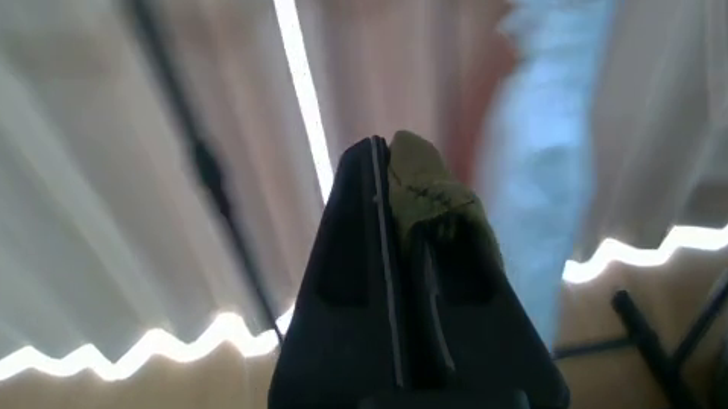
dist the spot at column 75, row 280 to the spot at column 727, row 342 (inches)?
48.8 inches
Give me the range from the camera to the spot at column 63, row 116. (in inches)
26.2 inches
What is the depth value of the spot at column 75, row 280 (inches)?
37.0 inches
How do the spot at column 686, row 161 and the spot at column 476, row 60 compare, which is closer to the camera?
the spot at column 476, row 60
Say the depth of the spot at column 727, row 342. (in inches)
36.7 inches
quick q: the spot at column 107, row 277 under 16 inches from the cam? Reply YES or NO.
NO
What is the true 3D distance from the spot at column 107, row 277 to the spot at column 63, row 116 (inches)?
15.5 inches
